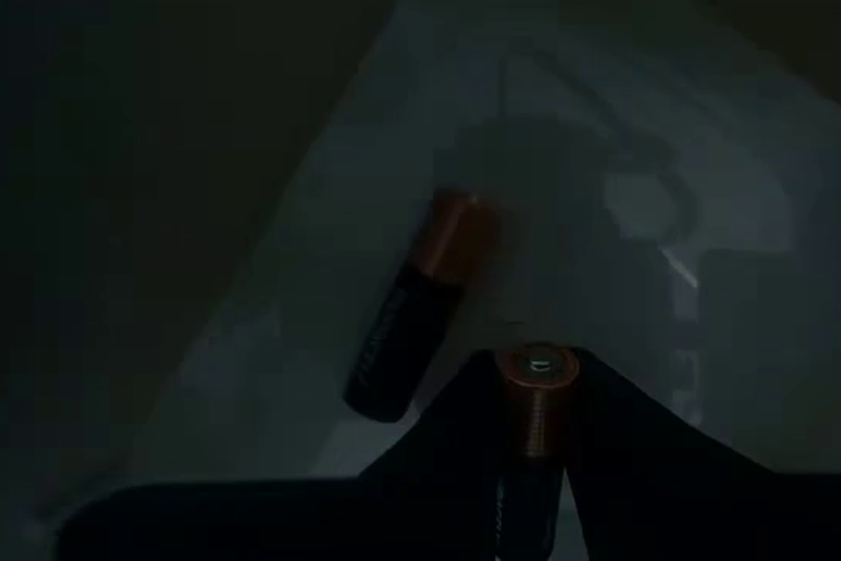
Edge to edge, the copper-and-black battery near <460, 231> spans 1.4 cm.
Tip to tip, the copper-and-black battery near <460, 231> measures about 5.1 cm.
